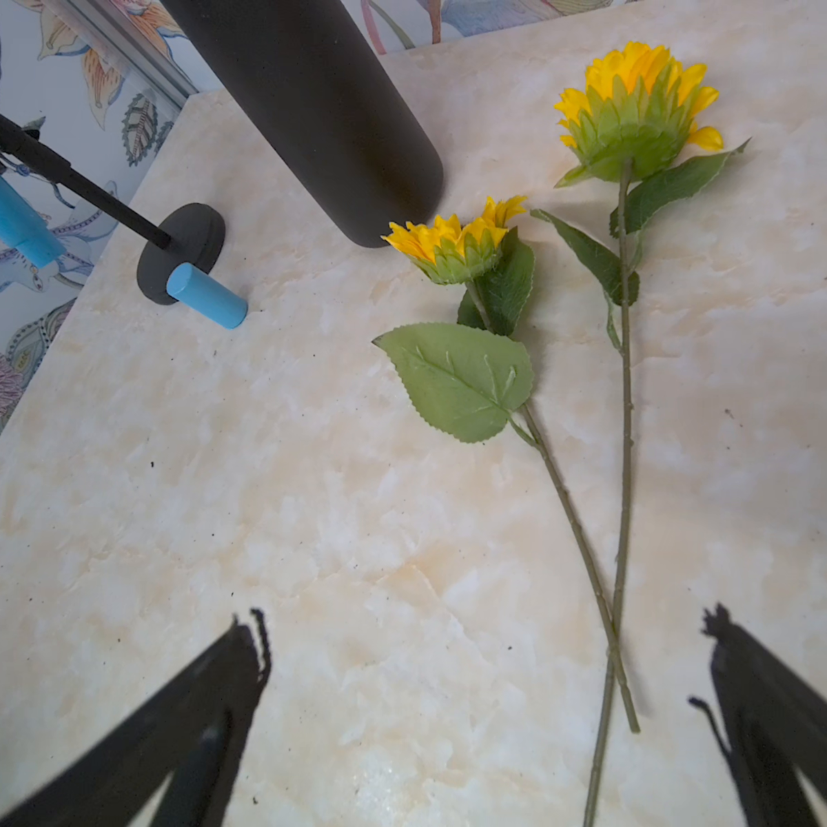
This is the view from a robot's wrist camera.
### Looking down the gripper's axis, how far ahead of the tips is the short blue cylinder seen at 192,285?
31.5 centimeters.

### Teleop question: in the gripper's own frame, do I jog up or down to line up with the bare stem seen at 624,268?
Up.

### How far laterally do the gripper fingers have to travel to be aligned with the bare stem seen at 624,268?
Right 7.9 centimeters.

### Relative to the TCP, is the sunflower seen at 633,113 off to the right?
Yes.

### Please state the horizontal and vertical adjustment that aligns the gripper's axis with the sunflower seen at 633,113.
Right 8.1 centimeters / up 10.5 centimeters.

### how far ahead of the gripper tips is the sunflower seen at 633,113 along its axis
23.3 centimeters.

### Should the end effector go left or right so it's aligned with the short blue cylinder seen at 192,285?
Left.

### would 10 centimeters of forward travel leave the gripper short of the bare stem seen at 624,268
Yes.

